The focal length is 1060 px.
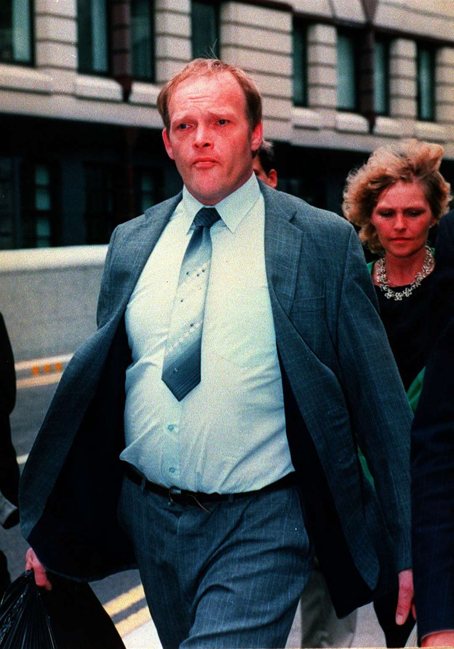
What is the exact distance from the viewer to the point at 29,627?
9.12 feet

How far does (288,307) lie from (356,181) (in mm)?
1143

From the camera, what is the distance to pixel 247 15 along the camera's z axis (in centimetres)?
350

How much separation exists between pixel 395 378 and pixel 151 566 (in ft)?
2.39

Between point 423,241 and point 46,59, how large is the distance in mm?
1366

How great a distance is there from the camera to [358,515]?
8.04ft

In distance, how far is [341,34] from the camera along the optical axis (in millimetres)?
3543

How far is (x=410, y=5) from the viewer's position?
3498mm

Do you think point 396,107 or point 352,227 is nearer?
point 352,227

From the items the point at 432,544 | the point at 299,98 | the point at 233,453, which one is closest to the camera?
the point at 432,544

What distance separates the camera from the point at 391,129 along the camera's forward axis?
3.52 meters

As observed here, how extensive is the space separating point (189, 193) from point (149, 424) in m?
0.57

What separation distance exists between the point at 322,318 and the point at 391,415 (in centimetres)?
27

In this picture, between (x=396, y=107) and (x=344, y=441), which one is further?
(x=396, y=107)

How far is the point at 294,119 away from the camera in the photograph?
11.6ft

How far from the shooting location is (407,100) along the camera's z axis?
11.6ft

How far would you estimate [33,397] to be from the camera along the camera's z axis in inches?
142

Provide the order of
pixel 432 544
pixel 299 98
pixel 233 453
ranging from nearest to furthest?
1. pixel 432 544
2. pixel 233 453
3. pixel 299 98

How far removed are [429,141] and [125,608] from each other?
1.90 metres

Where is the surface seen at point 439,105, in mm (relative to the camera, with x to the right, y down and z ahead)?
(708, -727, 3516)

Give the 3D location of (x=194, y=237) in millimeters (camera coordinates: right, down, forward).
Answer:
(-78, -210, 2535)

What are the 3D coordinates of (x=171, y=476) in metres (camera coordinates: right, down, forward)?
(-0.13, 0.34, 2.39)

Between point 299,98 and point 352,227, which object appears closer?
point 352,227
